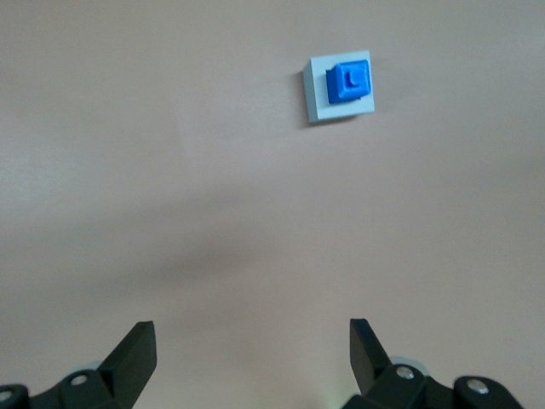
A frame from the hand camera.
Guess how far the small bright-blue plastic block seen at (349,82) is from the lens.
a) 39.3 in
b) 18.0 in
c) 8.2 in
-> b
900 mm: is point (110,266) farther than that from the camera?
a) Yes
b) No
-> b
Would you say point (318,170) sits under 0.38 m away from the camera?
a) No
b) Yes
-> a
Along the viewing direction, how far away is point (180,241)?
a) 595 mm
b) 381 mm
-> a
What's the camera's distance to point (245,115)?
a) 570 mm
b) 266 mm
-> a
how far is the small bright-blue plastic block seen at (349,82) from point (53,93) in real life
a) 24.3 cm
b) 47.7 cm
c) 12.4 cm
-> b
